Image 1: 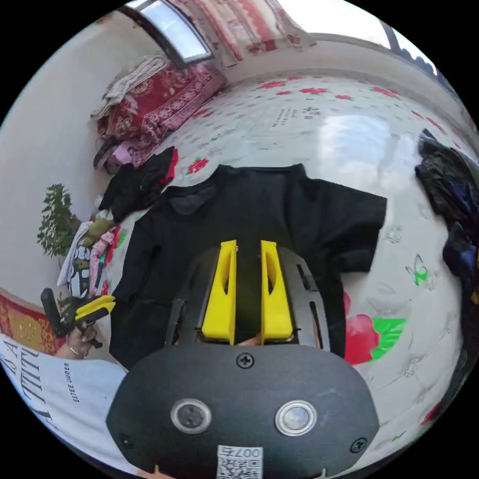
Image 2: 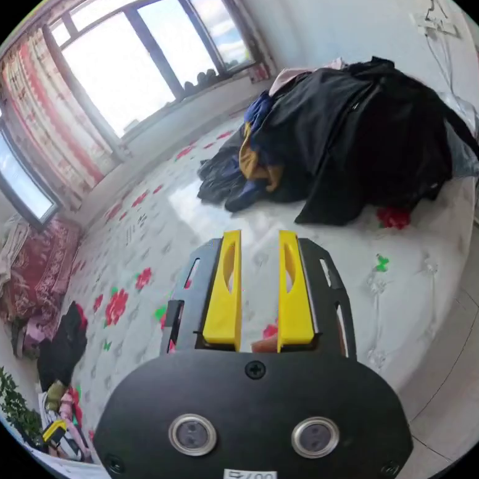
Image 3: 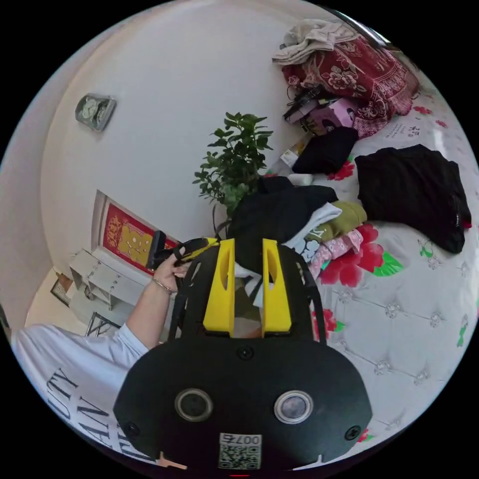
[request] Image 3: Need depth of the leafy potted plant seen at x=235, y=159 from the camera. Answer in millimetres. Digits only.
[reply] 572
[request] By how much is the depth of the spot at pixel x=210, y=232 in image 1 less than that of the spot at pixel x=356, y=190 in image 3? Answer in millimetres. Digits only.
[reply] 84
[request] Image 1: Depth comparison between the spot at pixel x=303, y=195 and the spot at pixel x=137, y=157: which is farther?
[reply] spot at pixel x=137, y=157
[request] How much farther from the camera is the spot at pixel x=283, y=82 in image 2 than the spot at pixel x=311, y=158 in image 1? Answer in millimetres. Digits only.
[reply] 194
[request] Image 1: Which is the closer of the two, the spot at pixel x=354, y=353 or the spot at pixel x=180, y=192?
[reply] spot at pixel x=354, y=353
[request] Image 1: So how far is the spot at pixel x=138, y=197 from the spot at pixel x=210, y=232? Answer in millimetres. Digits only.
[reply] 404
